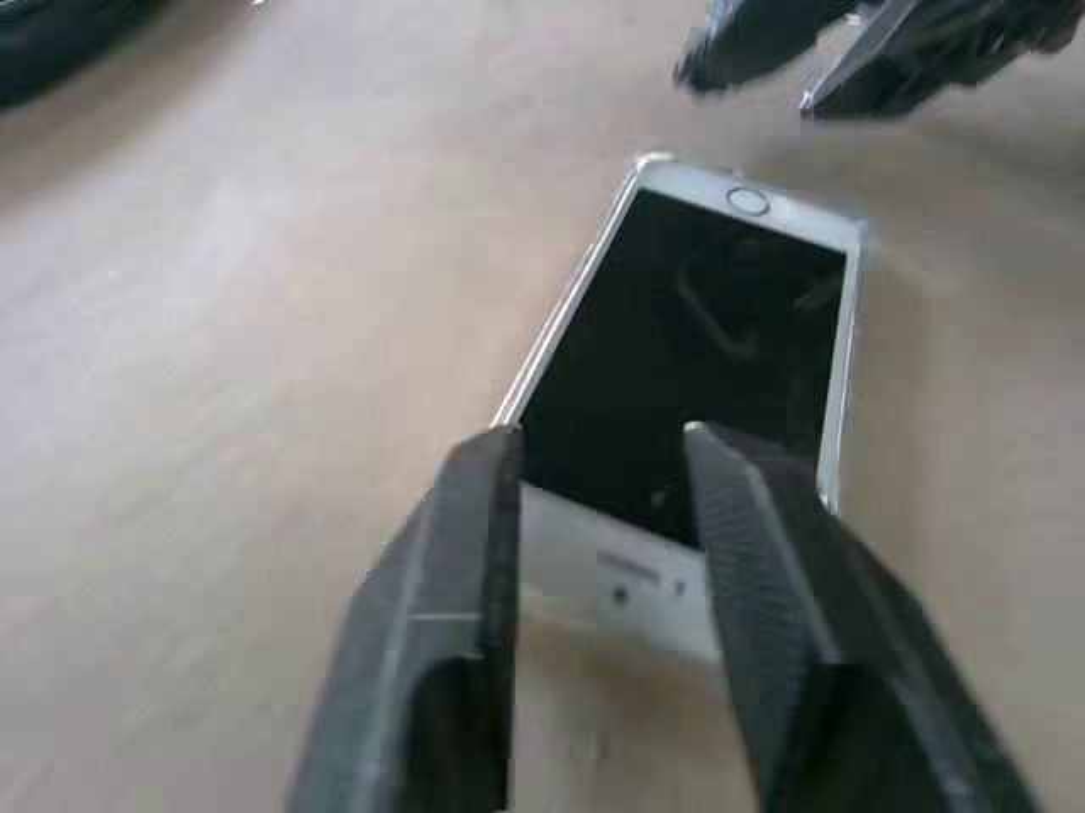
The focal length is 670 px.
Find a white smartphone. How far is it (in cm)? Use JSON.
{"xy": [729, 266], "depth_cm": 17.4}
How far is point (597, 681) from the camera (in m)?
0.10
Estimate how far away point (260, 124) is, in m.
0.20
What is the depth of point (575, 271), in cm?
16.5
